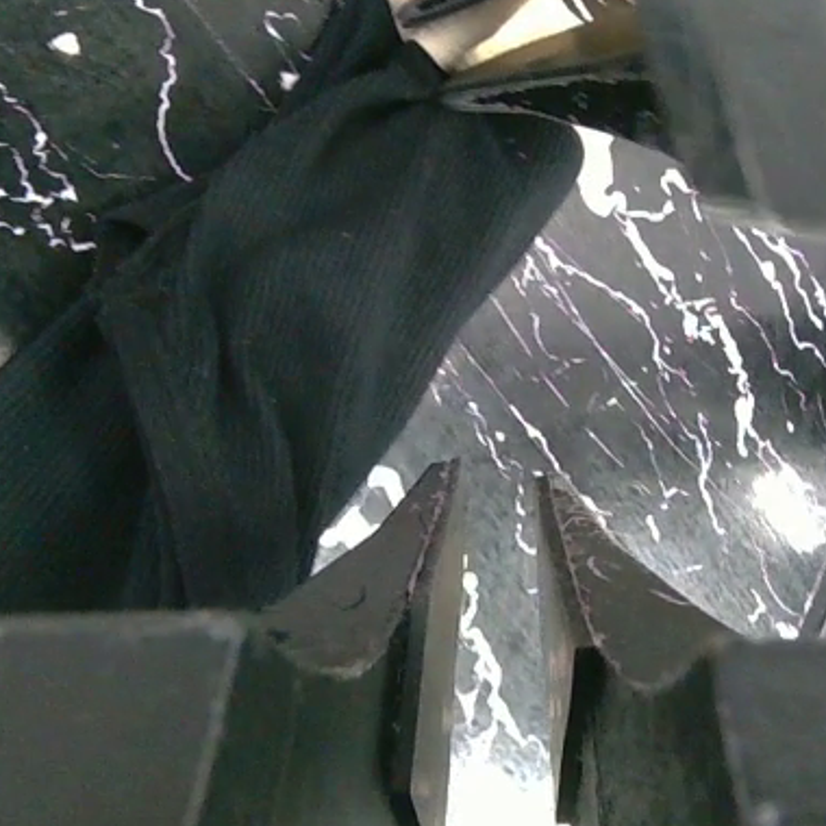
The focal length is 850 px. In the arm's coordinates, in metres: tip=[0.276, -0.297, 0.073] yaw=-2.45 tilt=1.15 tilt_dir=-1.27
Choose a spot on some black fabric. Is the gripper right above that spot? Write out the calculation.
Black fabric: at (159, 457)
Spot straight below the gripper: (329, 494)
Gap right in the picture ≈ -0.048 m
Gap up in the picture ≈ 0.005 m
Picture right, in the arm's axes = (cos(yaw), sin(yaw)) = (cos(-2.45), sin(-2.45)) = (-0.770, -0.638)
Picture up, in the arm's axes = (-sin(yaw), cos(yaw)) = (0.638, -0.770)
Move = gap right * picture right + gap up * picture up = -0.048 * (-0.770, -0.638) + 0.005 * (0.638, -0.770) = (0.040, 0.027) m
Goal = tip + move = (0.276, -0.297) + (0.040, 0.027) = (0.316, -0.270) m
Length of the move = sqrt(0.040^2 + 0.027^2) = 0.048 m
Lined up (within 0.02 m)? 0.048 >= 0.02, so no
